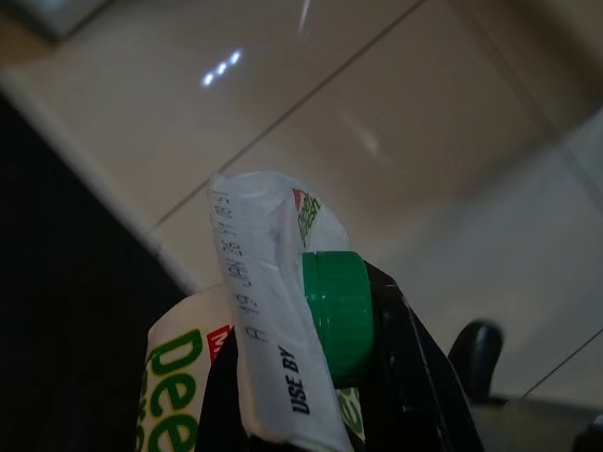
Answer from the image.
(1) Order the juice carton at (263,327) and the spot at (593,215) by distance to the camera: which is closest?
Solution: The juice carton at (263,327)
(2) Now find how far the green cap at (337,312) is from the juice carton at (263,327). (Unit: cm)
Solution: 1.5 centimeters
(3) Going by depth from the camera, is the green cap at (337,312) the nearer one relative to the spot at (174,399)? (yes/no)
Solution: Yes
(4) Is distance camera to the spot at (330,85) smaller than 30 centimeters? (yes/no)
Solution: No
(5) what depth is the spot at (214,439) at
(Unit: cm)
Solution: 6.1 centimeters
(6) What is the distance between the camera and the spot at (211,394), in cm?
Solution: 6.5 centimeters
